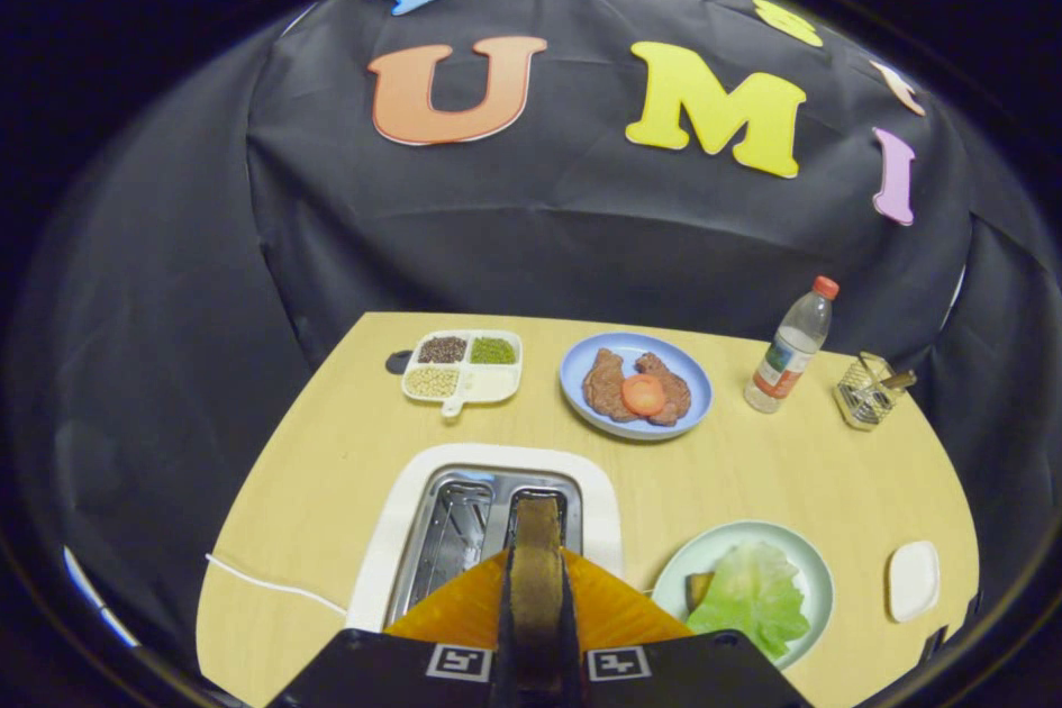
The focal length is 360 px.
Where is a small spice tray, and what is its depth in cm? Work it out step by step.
Pixel: (457, 381)
Opposite edges: (404, 373), (520, 373)
Apparent size = 520 − 404 = 116 px
Real size ≈ 15.8 cm
Depth = focal length × real size / apparent size = 360 × 15.8 / 116 = 49.0 cm
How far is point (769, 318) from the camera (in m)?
0.697
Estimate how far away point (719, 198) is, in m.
0.521
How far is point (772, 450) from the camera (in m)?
0.414
